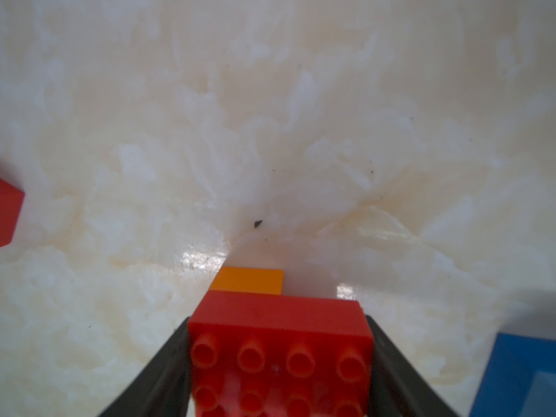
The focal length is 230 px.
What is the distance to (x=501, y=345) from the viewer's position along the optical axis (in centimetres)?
11.3

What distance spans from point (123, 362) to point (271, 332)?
11.9 centimetres

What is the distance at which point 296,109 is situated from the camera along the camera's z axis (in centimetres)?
9.8

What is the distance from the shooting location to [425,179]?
0.10 m

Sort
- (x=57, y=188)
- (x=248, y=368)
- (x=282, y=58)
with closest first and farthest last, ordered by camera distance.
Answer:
(x=248, y=368) → (x=282, y=58) → (x=57, y=188)

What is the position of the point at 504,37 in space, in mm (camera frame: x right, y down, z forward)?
(85, -60, 86)

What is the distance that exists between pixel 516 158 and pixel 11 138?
0.751 ft

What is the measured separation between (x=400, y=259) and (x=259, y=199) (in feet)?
0.23

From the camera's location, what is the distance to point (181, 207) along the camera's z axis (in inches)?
4.44

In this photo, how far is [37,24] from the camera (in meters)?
0.10

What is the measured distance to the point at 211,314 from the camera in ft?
0.27

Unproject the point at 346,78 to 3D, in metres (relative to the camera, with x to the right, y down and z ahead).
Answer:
(0.028, -0.050, 0.094)

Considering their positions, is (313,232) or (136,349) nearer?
(313,232)

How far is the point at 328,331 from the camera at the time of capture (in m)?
0.08

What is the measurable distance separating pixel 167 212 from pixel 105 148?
4.0 cm

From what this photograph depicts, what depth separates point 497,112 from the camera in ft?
0.30

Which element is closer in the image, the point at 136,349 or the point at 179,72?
the point at 179,72
